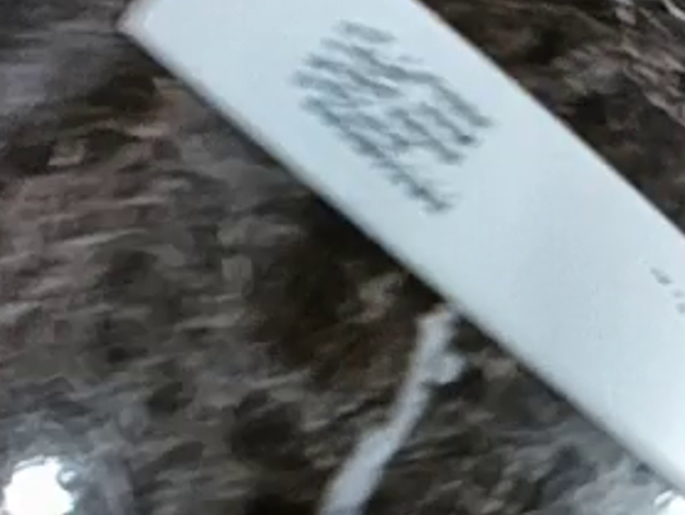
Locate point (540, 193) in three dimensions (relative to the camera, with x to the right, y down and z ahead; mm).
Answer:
(27, -9, 113)

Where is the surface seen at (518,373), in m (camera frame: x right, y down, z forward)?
(0.025, 0.016, 0.117)

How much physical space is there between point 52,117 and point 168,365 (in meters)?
0.040

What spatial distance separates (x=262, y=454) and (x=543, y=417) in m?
0.040

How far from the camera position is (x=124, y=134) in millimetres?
118

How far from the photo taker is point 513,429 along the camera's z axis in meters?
0.116

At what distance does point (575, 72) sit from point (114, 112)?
0.067 meters

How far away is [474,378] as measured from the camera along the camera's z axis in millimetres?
116

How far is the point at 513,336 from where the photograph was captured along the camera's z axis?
114 mm

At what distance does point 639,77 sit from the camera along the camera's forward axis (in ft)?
0.388

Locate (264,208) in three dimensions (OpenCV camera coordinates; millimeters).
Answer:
(-11, -7, 117)

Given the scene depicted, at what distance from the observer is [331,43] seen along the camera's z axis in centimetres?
11.4

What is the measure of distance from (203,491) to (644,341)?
66 mm

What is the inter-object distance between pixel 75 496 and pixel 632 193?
0.297ft

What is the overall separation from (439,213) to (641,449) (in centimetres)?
4.4

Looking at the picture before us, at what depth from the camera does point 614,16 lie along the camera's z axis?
4.67 inches

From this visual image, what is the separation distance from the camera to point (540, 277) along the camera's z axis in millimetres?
113

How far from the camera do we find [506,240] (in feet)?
0.371
